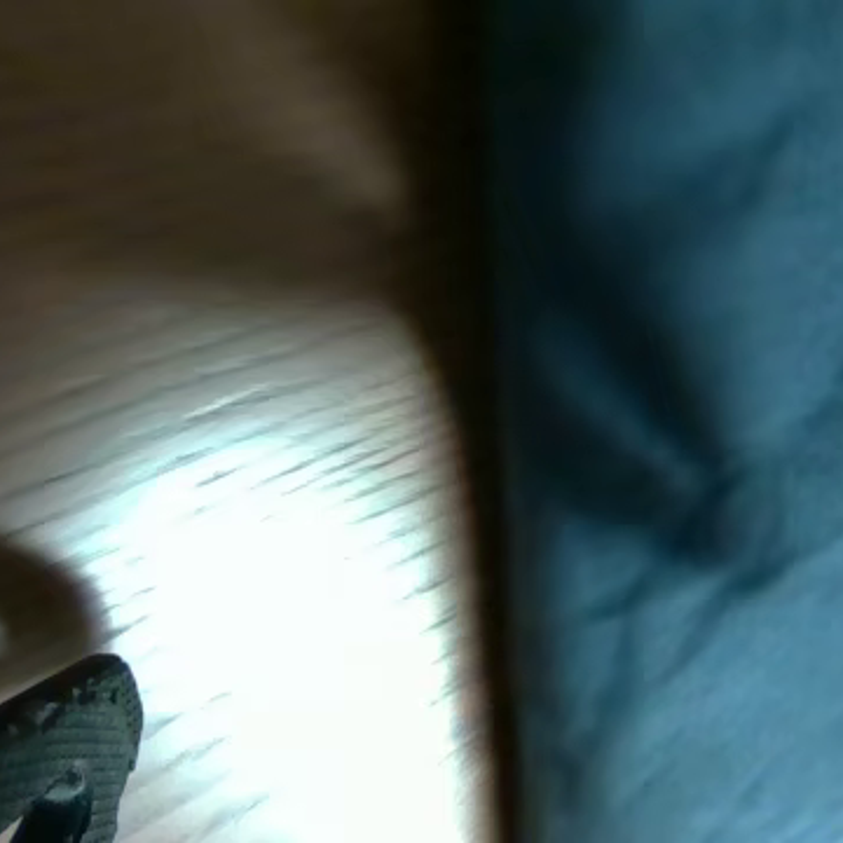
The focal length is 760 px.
Alignment to the navy fabric at pixel column 809, row 120, two components please: lateral and vertical. Tell me briefly. Just 5.9 cm right and 6.1 cm up.
How far forward along the gripper's axis does the navy fabric at pixel column 809, row 120 sit relative to the gripper's fingertips? Tell me briefly. 8.1 cm more.
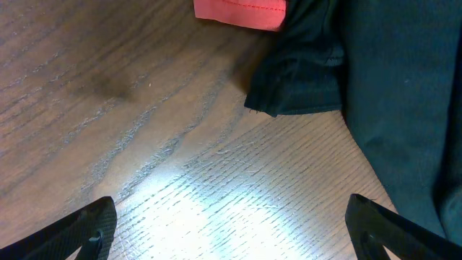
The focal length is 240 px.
Alignment to the dark garment at pixel column 400, row 35, two components please: lateral and vertical. Tell me briefly. Just 10.6 cm right and 6.4 cm up.
How far forward along the gripper's axis does the coral-red garment at pixel column 253, row 14 sit relative to the gripper's fingertips? Tell me briefly. 8.5 cm more.
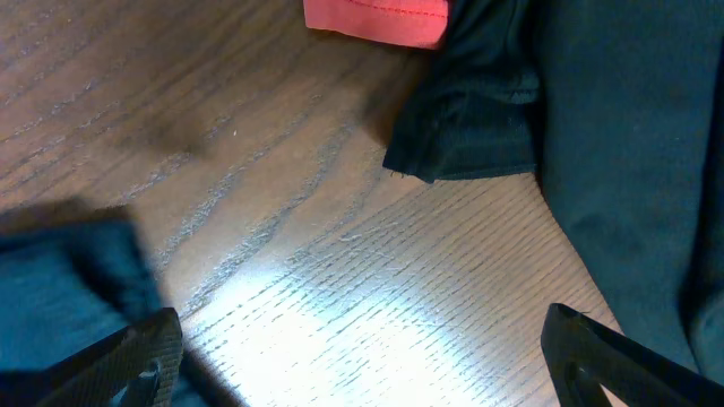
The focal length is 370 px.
Alignment to the coral-red garment at pixel column 405, row 23, two components please: lateral and vertical. Tell me briefly. Just 1.8 cm right and 7.5 cm up.
How far forward along the gripper's axis does the coral-red garment at pixel column 405, row 23 sit relative to the gripper's fingertips? Tell me briefly. 8.5 cm more.
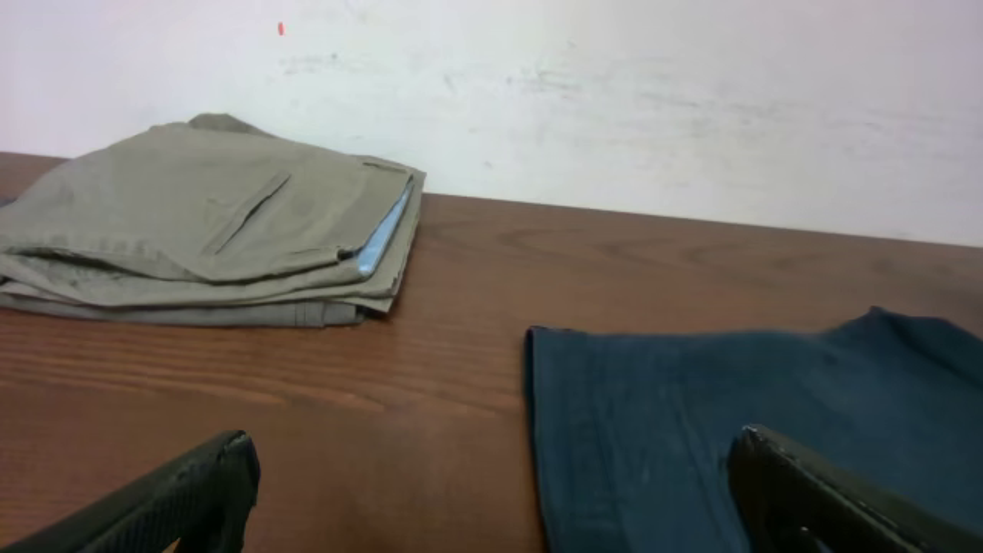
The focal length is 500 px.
How far forward along the gripper's axis does the navy fabric at pixel column 865, row 389 sit relative to the gripper's fingertips? Tell me briefly. 23.1 cm more.
